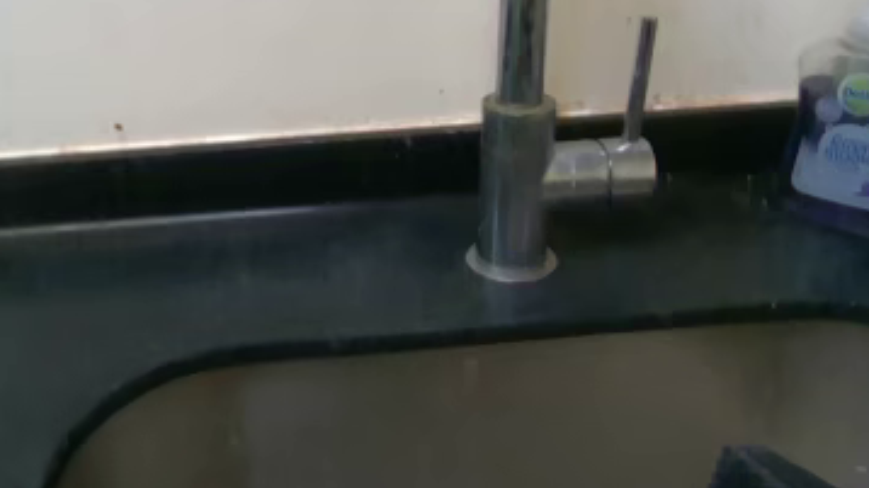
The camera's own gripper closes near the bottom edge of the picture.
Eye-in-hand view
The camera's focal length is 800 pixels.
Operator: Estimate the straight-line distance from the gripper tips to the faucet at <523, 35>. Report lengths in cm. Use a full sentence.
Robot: Measured from the fingertips, the faucet at <523, 35> is 32.5 cm away.
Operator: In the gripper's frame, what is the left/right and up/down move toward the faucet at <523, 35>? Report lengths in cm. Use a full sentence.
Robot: The sideways and vertical offset from the gripper's axis to the faucet at <523, 35> is 9.3 cm to the right and 4.1 cm down.
